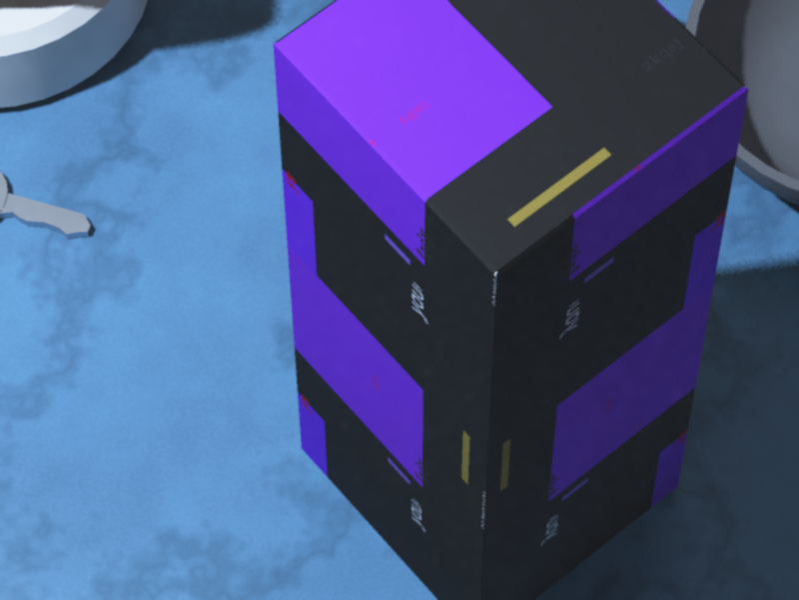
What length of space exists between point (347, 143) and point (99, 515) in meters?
0.208

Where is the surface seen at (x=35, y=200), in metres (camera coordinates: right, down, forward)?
(-0.102, -0.028, 0.914)

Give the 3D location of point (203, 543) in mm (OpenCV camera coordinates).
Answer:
(-52, 64, 866)

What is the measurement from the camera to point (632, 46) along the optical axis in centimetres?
69.4

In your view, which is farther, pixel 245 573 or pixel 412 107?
pixel 245 573

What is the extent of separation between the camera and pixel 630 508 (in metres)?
0.857

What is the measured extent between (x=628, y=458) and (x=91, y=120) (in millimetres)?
199

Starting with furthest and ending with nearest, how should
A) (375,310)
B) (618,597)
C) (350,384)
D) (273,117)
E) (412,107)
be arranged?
(273,117)
(618,597)
(350,384)
(375,310)
(412,107)

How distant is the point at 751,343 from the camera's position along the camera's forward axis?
893 millimetres

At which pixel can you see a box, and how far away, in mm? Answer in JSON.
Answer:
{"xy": [500, 269], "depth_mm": 670}

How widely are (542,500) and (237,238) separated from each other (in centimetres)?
15.0

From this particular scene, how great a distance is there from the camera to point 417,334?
0.735m

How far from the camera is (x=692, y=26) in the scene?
2.958ft

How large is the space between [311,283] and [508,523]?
77 millimetres

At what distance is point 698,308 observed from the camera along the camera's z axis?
0.774 meters

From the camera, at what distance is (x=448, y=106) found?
68.7cm

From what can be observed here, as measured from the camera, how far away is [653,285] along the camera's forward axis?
0.740m

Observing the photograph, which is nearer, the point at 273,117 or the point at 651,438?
the point at 651,438
